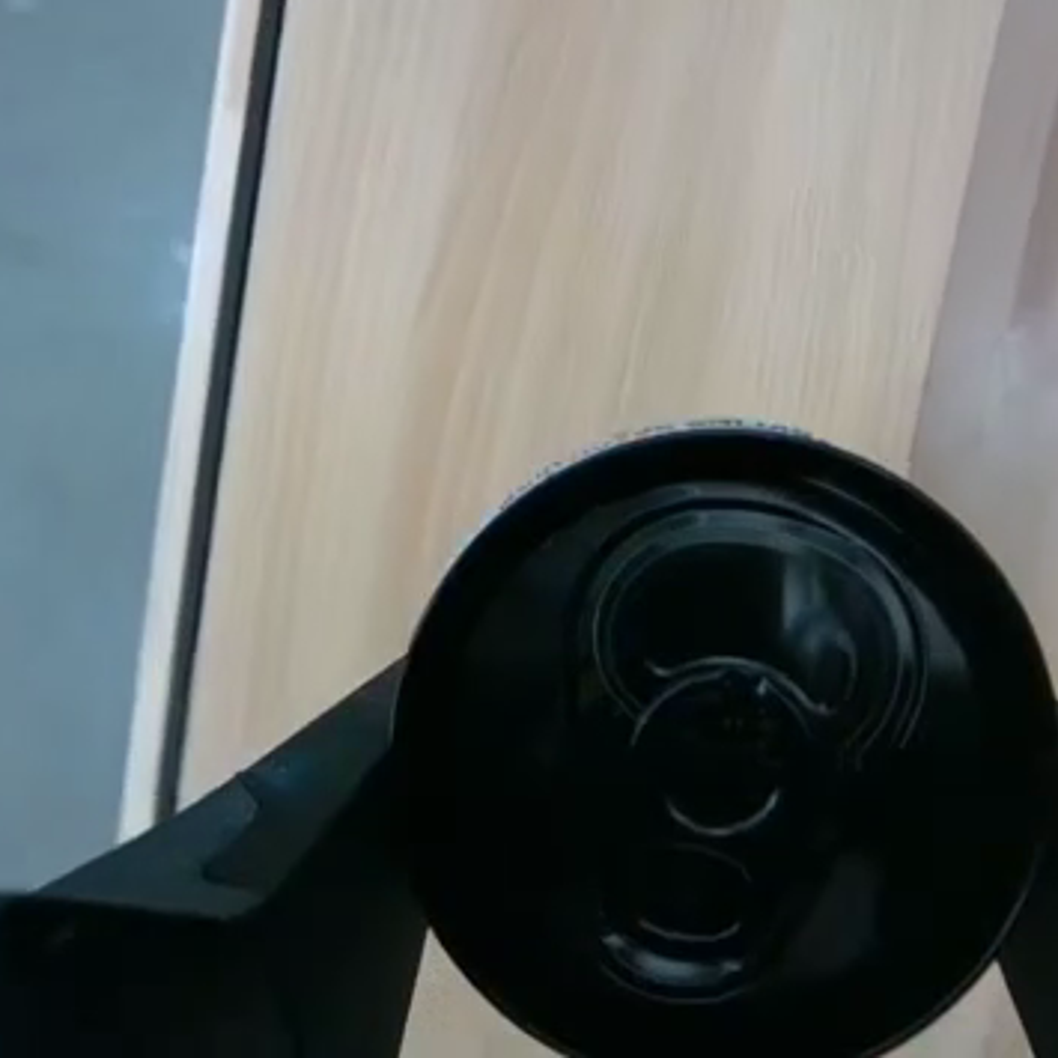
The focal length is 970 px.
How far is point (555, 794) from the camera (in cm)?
8.2
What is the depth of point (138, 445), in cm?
121.5
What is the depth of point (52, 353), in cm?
121.9
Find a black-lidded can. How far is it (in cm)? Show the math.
Location: (728, 710)
Opposite edges: (394, 740), (1053, 740)
Apparent size = 1053 − 394 = 659 px
Real size ≈ 5.6 cm
Depth = focal length × real size / apparent size = 970 × 5.6 / 659 = 8.2 cm
